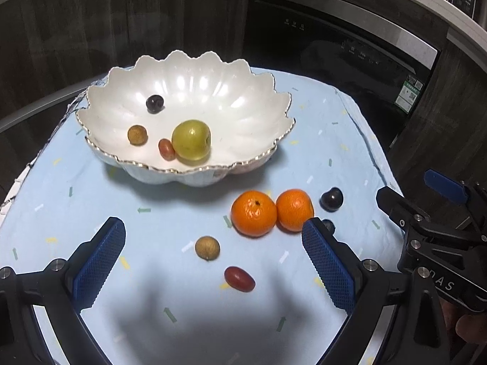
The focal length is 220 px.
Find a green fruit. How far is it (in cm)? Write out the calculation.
Location: (191, 135)
Edge pixels: (191, 119), (191, 160)
Size in pixels = 160 - 119 = 41 px
Physical size ≈ 4.7 cm
Depth = focal length · physical size / size in pixels = 220 · 4.7 / 41 = 25.2 cm
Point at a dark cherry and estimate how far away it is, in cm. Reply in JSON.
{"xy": [332, 200], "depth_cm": 22.2}
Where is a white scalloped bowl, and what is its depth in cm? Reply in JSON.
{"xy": [244, 113], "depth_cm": 33.8}
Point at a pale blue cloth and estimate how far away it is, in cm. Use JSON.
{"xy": [225, 332], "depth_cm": 14.2}
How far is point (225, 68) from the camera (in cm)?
36.1
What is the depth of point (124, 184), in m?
0.25
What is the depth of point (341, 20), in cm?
38.9
